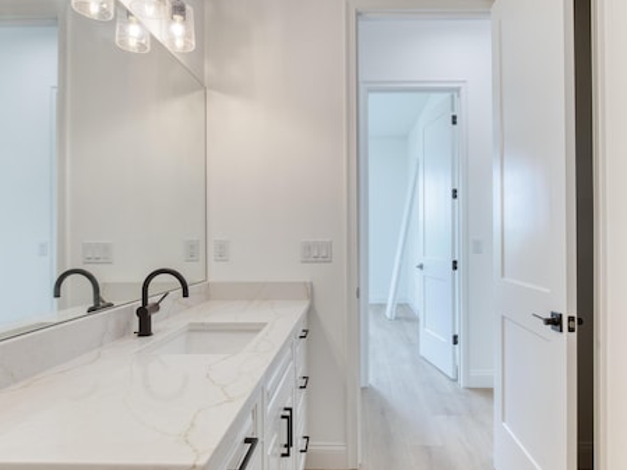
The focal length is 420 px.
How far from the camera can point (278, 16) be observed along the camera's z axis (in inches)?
87.1

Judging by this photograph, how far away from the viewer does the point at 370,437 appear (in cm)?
249

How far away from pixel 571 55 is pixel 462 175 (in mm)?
1848

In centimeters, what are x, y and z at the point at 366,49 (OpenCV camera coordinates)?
(42, -142, 322)

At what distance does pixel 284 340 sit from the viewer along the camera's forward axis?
1404mm

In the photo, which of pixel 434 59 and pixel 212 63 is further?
pixel 434 59

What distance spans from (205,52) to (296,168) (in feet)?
2.53

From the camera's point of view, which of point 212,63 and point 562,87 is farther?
point 212,63

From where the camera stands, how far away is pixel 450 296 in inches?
132

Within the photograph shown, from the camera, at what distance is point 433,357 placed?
149 inches

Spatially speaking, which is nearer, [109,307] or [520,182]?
[109,307]

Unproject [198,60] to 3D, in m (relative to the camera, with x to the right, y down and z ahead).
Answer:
(-0.57, -0.89, 2.22)

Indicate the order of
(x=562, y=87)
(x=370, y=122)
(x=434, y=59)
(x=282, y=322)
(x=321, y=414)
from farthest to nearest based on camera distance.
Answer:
(x=370, y=122)
(x=434, y=59)
(x=321, y=414)
(x=282, y=322)
(x=562, y=87)

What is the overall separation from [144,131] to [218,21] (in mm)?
852

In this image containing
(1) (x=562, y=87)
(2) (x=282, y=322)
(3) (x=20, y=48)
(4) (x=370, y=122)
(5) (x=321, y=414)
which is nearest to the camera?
(3) (x=20, y=48)

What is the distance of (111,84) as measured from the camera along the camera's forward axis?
153cm

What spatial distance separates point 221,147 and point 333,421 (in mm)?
1542

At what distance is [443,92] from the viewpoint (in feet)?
10.6

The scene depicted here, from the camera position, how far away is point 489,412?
2.77m

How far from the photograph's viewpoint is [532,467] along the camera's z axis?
1.61m

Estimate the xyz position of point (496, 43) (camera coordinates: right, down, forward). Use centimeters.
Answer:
(89, -93, 199)

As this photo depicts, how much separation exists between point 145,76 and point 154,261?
0.76m

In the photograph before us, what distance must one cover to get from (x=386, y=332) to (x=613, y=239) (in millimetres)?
4107
